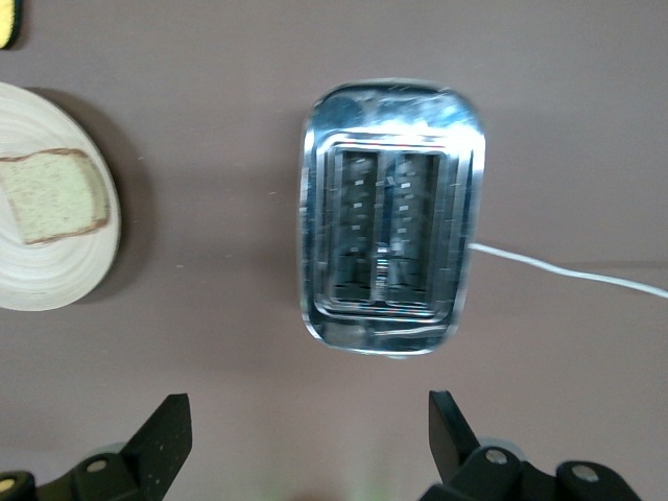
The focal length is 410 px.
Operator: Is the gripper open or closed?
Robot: The gripper is open.
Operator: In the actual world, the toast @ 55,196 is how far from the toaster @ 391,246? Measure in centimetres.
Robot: 44.6 cm
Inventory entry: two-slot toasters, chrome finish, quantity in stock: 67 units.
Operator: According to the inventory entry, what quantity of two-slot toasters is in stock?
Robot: The inventory entry lists 67 units in stock.
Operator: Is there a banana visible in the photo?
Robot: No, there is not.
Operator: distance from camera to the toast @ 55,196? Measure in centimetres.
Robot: 51.8 cm
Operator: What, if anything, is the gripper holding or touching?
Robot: The gripper is not holding or touching anything.
